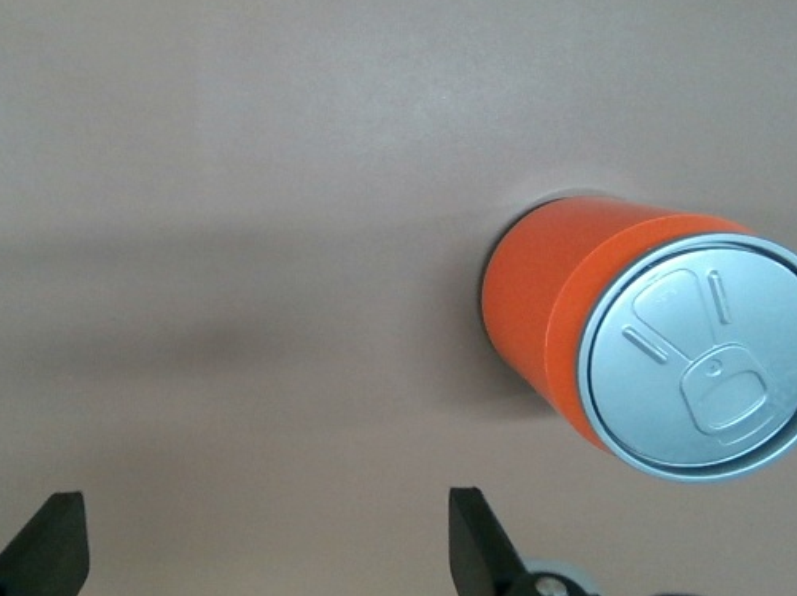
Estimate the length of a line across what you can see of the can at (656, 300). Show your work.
Actual size ≈ 16.8 cm
Edge pixels: (628, 463), (673, 210)
Size in pixels = √((673 − 628)² + (463 − 210)²) = 257 px
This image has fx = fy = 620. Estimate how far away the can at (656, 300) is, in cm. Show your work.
Distance = focal length × actual size ÷ size in pixels = 620 × 16.8 ÷ 257 = 40.5 cm
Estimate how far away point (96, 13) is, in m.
0.53
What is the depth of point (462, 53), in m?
0.54
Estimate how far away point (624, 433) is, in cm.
39.2
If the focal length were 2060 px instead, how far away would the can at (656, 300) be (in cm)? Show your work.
Distance = focal length × actual size ÷ size in pixels = 2060 × 16.8 ÷ 257 = 134.7 cm
